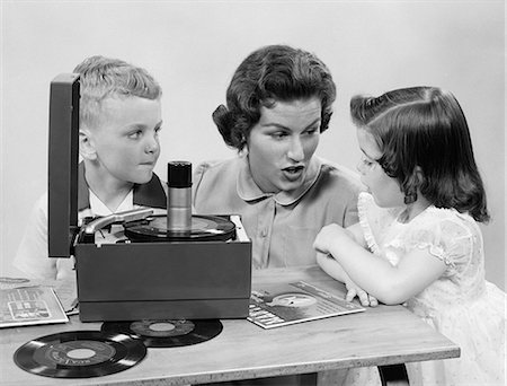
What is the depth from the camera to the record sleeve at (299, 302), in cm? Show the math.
Edges: (246, 318), (363, 307)
Real span across the line of sight ≈ 21.1 cm
Span in the image = sqrt((363 - 246)^2 + (318 - 307)^2) = 118 px
Focal length ≈ 830 px
Depth = focal length * real span / span in the image = 830 * 21.1 / 118 = 148.4 cm
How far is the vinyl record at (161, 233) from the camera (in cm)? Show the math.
Edges: (124, 228), (235, 228)
Real span across the line of sight ≈ 18.5 cm
Span in the image = 235 - 124 = 111 px
Depth = focal length * real span / span in the image = 830 * 18.5 / 111 = 138.3 cm
